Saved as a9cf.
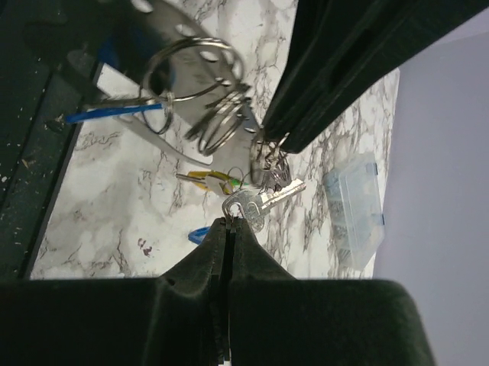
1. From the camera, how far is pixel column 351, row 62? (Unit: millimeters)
About 85 mm.
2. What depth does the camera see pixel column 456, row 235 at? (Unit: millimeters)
It's 647 mm away.
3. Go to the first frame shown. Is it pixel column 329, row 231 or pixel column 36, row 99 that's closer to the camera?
That's pixel column 36, row 99.
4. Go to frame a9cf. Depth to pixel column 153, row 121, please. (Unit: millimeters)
Estimated at 300 mm.
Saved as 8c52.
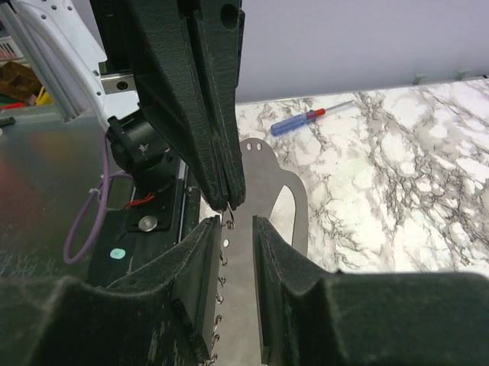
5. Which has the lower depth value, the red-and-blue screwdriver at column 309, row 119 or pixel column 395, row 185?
Should be pixel column 395, row 185.
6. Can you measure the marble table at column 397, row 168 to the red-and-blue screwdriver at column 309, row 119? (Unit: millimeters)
Approximately 194 mm.
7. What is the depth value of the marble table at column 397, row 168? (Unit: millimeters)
502 mm, roughly.
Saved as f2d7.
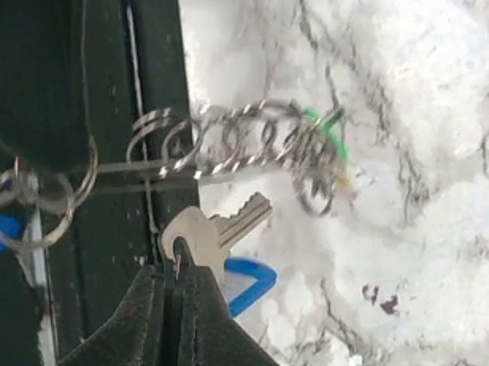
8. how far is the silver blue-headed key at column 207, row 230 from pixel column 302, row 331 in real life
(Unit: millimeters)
That's roughly 182 mm.
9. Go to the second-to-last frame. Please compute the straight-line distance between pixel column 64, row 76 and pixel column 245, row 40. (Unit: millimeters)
Close to 407 mm.
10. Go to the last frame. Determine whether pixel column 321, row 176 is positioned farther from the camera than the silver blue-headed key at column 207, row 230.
yes
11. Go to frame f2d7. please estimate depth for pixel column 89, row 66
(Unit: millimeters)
About 351 mm from the camera.
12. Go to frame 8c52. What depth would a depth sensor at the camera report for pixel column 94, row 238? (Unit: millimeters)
446 mm, roughly.
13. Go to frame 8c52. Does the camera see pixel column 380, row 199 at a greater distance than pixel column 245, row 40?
no
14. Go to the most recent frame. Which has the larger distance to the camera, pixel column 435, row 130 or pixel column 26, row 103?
Pixel column 435, row 130 is farther.
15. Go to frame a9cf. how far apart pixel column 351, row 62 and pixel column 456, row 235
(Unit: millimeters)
Straight line: 721 mm.
